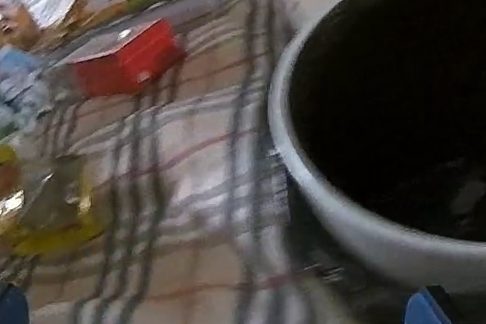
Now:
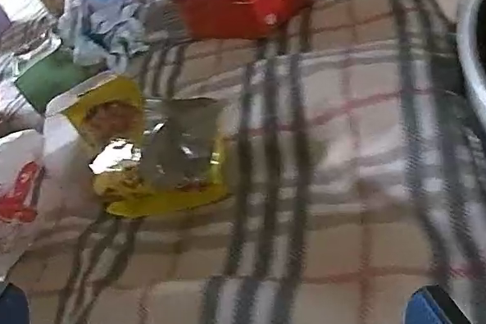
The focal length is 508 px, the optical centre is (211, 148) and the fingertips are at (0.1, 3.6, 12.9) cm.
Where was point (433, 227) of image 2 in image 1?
[240, 249]
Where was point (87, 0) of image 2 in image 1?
out of view
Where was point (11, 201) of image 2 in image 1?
out of view
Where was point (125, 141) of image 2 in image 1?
[19, 193]
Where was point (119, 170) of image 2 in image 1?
[5, 219]
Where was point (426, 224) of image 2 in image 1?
[236, 246]
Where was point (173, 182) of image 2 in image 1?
[59, 225]
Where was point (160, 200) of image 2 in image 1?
[54, 240]
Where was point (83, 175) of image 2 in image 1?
out of view
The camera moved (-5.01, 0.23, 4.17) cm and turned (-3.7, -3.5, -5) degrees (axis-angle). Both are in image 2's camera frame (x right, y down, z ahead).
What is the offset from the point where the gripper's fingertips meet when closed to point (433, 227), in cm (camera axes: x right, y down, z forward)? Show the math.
Same point in image 1: (240, 249)
Lens distortion: too large to triangulate
Depth: about 14.8 cm
Right of the camera: about 7.0 cm
Down from the camera: about 2.5 cm
Offset = (right, down, depth) - fingertips = (7.0, 2.5, 14.8) - (0.1, 3.6, 12.9) = (6.9, -1.1, 1.9) cm
Between the fingers? no
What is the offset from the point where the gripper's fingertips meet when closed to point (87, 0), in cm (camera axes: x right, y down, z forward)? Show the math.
Same point in image 1: out of view, so can't triangulate
Depth: about 31.1 cm
Right of the camera: about -8.0 cm
Down from the camera: about -9.5 cm
Offset = (right, down, depth) - fingertips = (-8.0, -9.5, 31.1) - (0.1, 3.6, 12.9) = (-8.1, -13.1, 18.2) cm
Between the fingers? no
